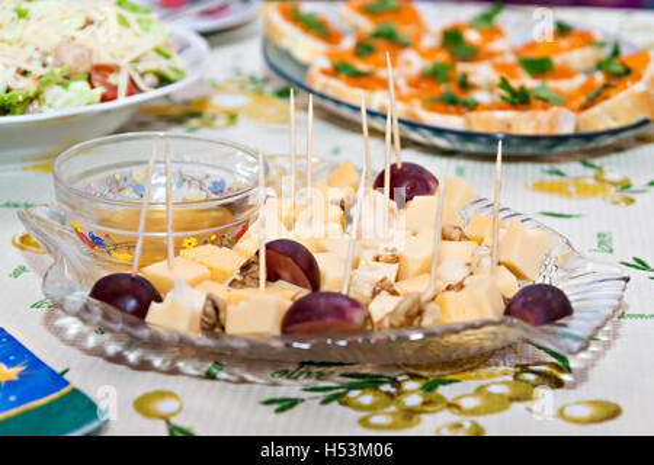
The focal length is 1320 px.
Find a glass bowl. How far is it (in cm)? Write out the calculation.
Pixel: (122, 183)
Edge pixels: (57, 198), (256, 189)
Span in the image = sqrt((256 - 57)^2 + (198 - 189)^2) = 199 px
Actual span: about 8.5 cm
Distance from the camera = focal length * actual span / span in the image = 1320 * 8.5 / 199 = 56.4 cm
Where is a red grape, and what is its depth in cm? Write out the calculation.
Pixel: (324, 314)
Edge pixels: (284, 317), (366, 311)
Span in the image = sqrt((366 - 284)^2 + (317 - 311)^2) = 82 px
Actual span: about 2.8 cm
Distance from the camera = focal length * actual span / span in the image = 1320 * 2.8 / 82 = 45.1 cm
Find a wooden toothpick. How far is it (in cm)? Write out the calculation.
Pixel: (292, 157)
Edge pixels: (291, 225), (292, 89)
Span in the image = sqrt((292 - 291)^2 + (225 - 89)^2) = 136 px
Actual span: about 5.5 cm
Distance from the camera = focal length * actual span / span in the image = 1320 * 5.5 / 136 = 53.4 cm
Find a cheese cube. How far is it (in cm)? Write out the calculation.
Pixel: (471, 302)
Edge pixels: (439, 307), (502, 298)
Span in the image = sqrt((502 - 439)^2 + (307 - 298)^2) = 64 px
Actual span: about 2.2 cm
Distance from the camera = focal length * actual span / span in the image = 1320 * 2.2 / 64 = 45.4 cm
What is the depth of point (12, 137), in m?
0.616
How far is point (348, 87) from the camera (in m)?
0.727
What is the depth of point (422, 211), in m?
0.535
